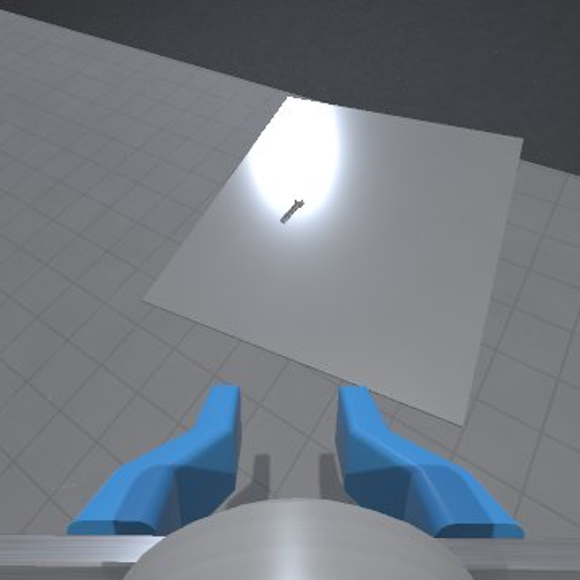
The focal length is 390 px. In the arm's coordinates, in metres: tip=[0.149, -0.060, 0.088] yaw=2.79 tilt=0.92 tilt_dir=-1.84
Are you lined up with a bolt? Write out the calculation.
Bolt: pixel (292, 210)
Going straight down, the gripper lands at: (305, 477)
Gap right in the picture ~ -0.007 m
Gap up in the picture ~ 0.233 m
Picture right, in the arm's axes = (cos(yaw), sin(yaw)) = (cos(2.79), sin(2.79)) = (-0.939, 0.344)
Picture up, in the arm's axes = (-sin(yaw), cos(yaw)) = (-0.344, -0.939)
Move = gap right * picture right + gap up * picture up = -0.007 * (-0.939, 0.344) + 0.233 * (-0.344, -0.939) = (-0.074, -0.221) m
Goal = tip + move = (0.149, -0.060) + (-0.074, -0.221) = (0.075, -0.281) m
Length of the move = sqrt((-0.074)**2 + (-0.221)**2) = 0.233 m
Lined up (within 0.02 m)? 0.233 >= 0.02, so no
